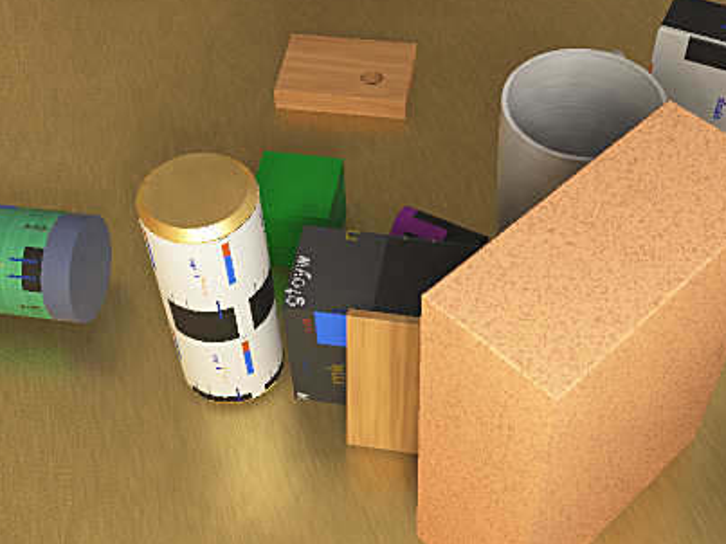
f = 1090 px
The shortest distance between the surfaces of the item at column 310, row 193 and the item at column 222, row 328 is 4 centimetres.
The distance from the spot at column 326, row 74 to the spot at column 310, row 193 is 14 centimetres.
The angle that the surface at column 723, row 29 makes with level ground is 0 deg.
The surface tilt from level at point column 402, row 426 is 77 deg.
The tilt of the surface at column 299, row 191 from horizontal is 0 deg.
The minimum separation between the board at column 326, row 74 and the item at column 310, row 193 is 8 centimetres.
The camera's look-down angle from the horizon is 51 deg.
